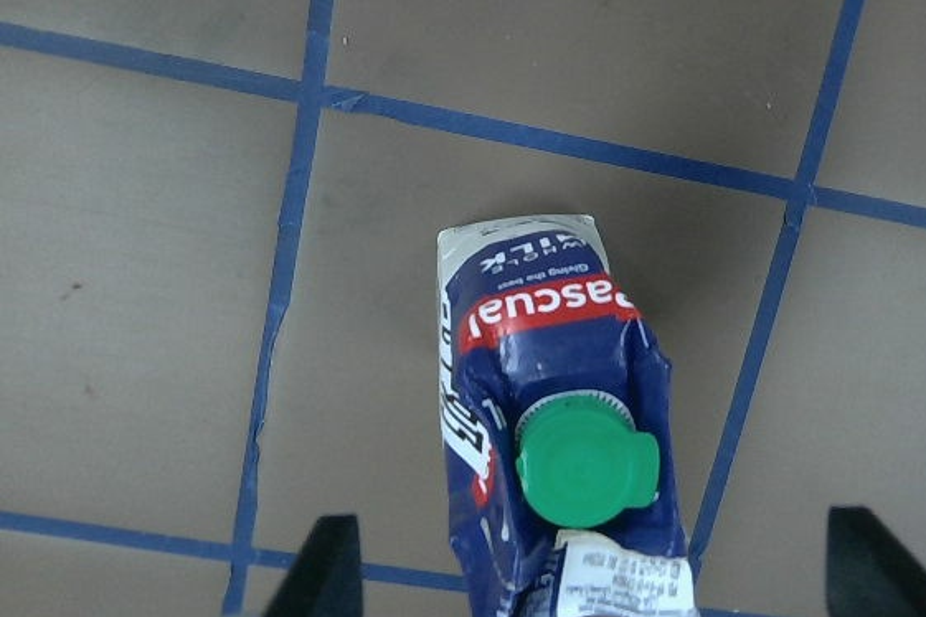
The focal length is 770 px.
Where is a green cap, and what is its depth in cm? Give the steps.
Position in the image: (588, 469)
Edges: (517, 465), (658, 454)
Size in the image = sqrt((658 - 517)^2 + (465 - 454)^2) = 141 px
True size: about 3.5 cm
Distance = focal length * true size / size in the image = 770 * 3.5 / 141 = 19.1 cm
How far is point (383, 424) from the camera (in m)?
0.388
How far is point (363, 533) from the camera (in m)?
0.402
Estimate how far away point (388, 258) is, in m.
0.368
